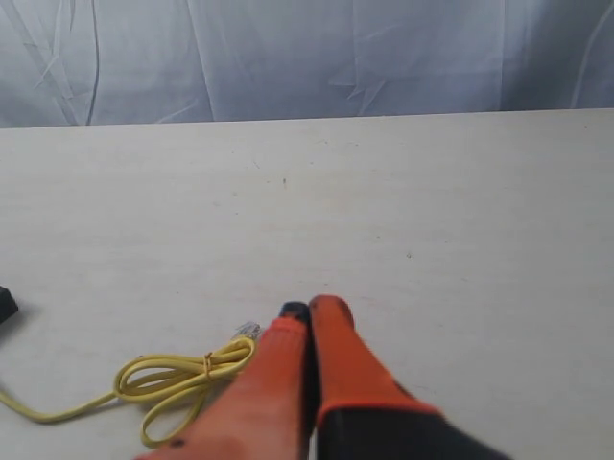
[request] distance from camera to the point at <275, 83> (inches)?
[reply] 31.0 in.
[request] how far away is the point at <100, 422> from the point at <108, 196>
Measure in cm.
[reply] It comes to 29.4 cm.
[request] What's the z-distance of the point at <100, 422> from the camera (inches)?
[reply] The depth is 11.9 in.
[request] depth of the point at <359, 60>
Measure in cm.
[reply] The point at <359, 60> sits about 75.3 cm away.
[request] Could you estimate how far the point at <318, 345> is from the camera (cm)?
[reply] Looks like 9.6 cm.
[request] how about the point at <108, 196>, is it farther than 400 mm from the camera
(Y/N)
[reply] Y
